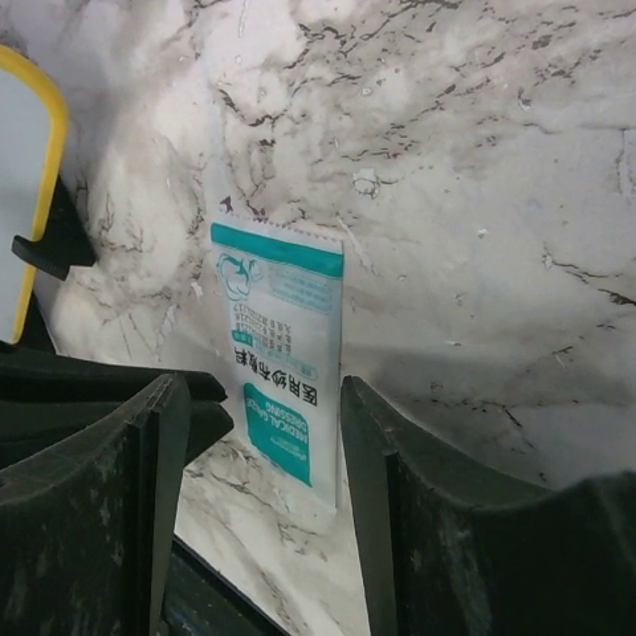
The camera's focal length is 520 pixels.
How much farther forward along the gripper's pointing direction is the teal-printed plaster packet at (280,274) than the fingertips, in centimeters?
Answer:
Approximately 4.0 centimeters.
